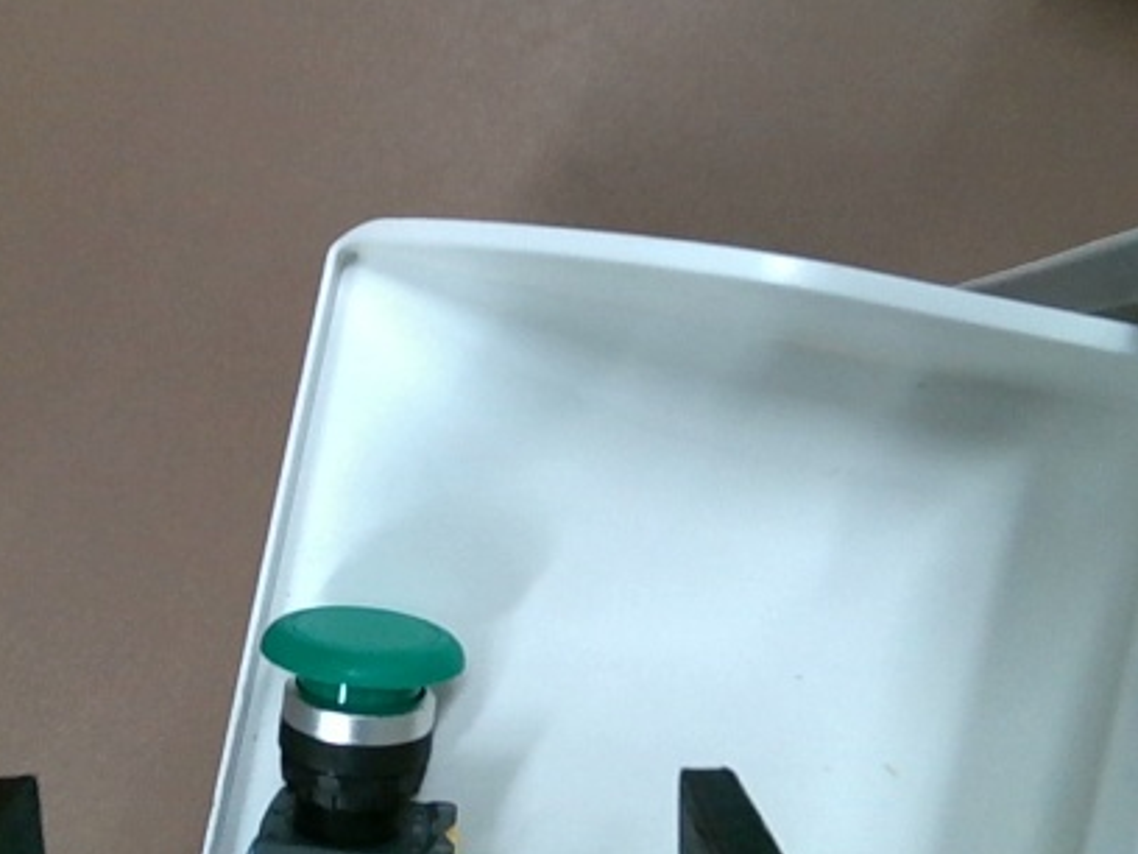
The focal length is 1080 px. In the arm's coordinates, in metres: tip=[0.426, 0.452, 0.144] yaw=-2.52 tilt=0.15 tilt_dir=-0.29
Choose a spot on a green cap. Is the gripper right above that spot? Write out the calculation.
Green cap: pixel (361, 660)
Spot straight below the gripper: (385, 738)
Gap right in the image: about -0.004 m
Gap up in the image: about 0.013 m
Image right, in the arm's axes = (cos(yaw), sin(yaw)) = (cos(-2.52), sin(-2.52)) = (-0.813, -0.582)
Image up, in the arm's axes = (-sin(yaw), cos(yaw)) = (0.582, -0.813)
Move = gap right * image right + gap up * image up = -0.004 * (-0.813, -0.582) + 0.013 * (0.582, -0.813) = (0.011, -0.008) m
New position = tip + move = (0.426, 0.452) + (0.011, -0.008) = (0.437, 0.444) m
Distance to move = sqrt(0.011^2 + (-0.008)^2) = 0.014 m
Lined up (within 0.02 m)? 0.014 < 0.02, so yes
